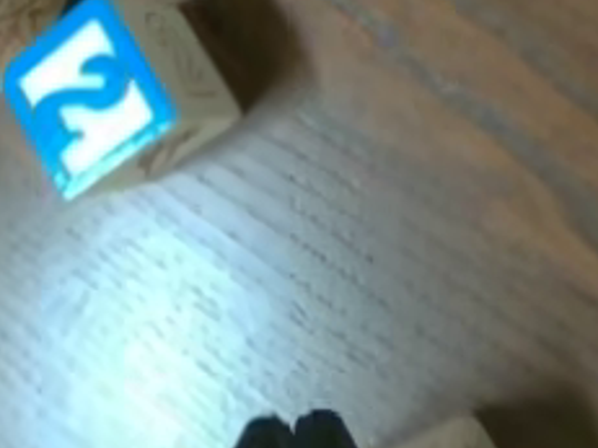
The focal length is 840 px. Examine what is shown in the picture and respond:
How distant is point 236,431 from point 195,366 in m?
0.017

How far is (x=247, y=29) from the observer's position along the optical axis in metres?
0.176

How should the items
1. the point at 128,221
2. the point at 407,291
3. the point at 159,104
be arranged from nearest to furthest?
the point at 159,104 < the point at 407,291 < the point at 128,221

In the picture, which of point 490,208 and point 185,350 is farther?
point 185,350

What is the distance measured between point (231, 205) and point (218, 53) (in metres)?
0.033

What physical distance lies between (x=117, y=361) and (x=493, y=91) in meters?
0.105

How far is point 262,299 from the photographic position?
0.183 meters

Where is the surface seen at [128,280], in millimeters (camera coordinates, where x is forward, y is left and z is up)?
(194, 39, -13)

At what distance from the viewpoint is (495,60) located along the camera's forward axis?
0.160m

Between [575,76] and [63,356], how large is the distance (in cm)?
13.2

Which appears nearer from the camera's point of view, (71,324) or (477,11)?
(477,11)

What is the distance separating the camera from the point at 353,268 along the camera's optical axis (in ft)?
0.574

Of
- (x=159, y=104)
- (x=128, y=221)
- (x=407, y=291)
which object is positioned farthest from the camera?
(x=128, y=221)

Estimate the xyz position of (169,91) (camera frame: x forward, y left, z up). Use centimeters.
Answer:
(15.4, 2.4, 2.4)

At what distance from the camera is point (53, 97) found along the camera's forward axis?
159 millimetres

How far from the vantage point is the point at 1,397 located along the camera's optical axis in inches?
8.28

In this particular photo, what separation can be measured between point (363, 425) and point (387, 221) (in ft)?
0.143

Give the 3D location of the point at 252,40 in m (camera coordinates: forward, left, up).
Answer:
(0.176, 0.010, 0.039)

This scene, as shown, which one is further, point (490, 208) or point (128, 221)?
point (128, 221)

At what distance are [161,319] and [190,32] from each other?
2.55 inches

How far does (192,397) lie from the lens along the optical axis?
0.192 m

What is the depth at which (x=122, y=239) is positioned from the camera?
0.193 m

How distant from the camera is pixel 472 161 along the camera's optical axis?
0.164 meters
